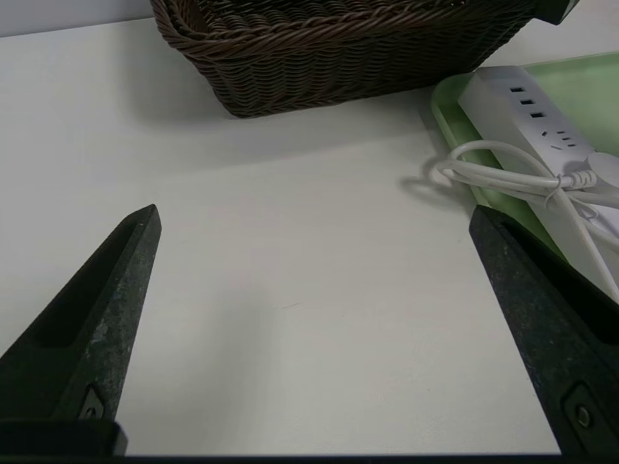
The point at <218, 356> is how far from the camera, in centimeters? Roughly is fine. 25 cm
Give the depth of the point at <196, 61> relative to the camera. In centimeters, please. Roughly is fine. 27 cm
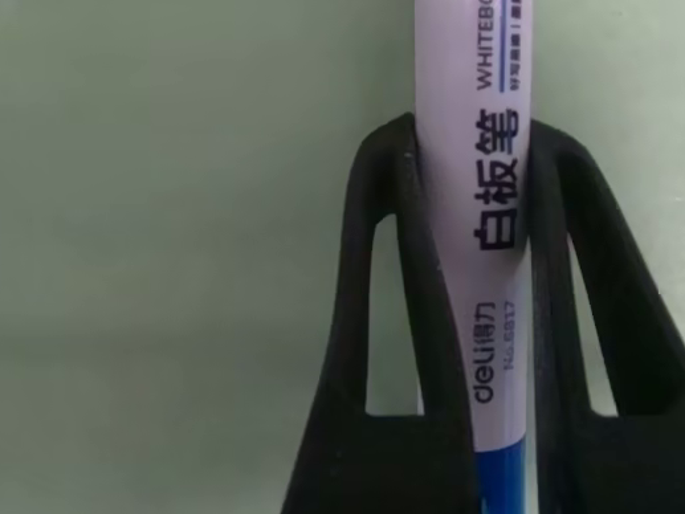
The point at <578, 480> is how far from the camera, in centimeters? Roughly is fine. 7 cm
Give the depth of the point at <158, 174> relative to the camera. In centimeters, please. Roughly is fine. 14 cm
